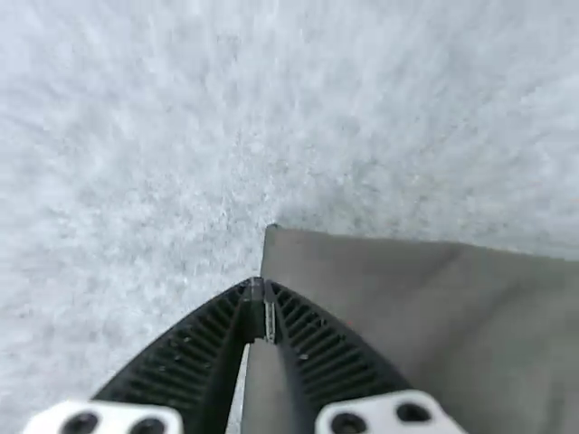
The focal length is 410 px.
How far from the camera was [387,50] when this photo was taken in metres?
0.18

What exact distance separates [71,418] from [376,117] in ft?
0.52

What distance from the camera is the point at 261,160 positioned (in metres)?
0.18

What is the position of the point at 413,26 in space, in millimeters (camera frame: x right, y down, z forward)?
(60, -84, 186)

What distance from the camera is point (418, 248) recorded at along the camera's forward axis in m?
0.18

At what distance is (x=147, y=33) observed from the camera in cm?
17.4

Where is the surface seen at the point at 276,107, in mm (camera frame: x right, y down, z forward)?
(-2, -46, 180)

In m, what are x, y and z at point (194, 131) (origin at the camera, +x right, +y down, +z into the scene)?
(-0.037, -0.035, 0.176)

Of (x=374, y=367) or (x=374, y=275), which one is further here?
(x=374, y=275)

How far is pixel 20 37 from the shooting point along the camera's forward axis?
16.9 centimetres

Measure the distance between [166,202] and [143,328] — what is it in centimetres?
5.4

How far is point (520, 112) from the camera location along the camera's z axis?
19.0 centimetres

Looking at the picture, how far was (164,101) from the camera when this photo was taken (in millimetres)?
175

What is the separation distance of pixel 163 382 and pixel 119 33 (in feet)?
0.49

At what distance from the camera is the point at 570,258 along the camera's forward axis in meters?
0.19

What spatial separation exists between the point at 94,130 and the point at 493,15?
0.18 metres

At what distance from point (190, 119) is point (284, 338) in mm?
111

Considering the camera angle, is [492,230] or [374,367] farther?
[492,230]

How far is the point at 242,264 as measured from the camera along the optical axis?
17.8 cm

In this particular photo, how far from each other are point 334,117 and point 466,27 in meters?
0.07
